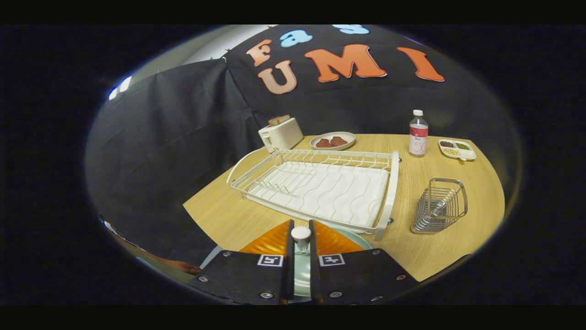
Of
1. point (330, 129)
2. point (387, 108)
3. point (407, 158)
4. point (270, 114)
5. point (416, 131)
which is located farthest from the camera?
point (270, 114)

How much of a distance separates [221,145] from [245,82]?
0.595m

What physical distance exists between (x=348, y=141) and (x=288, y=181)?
0.324m

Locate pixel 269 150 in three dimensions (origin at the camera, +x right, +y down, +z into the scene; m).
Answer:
(-0.143, -0.124, 0.762)

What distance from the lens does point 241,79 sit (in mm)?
894

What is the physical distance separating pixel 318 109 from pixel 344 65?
1.106 ft

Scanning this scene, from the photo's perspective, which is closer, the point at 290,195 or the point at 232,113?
the point at 290,195

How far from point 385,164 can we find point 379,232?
0.930ft

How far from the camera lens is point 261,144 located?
119.9 cm

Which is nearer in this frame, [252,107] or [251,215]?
[251,215]

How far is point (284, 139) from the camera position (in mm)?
690

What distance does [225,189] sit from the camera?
25.17 inches

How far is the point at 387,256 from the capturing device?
6.2 centimetres

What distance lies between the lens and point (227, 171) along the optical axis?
31.76 inches

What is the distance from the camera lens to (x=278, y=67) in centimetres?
69.2

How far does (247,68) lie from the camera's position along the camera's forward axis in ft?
2.578

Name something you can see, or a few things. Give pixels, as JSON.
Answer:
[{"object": "spoon", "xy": [301, 233]}]

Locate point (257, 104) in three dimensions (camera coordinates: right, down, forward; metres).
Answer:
(-0.298, -0.577, 1.003)
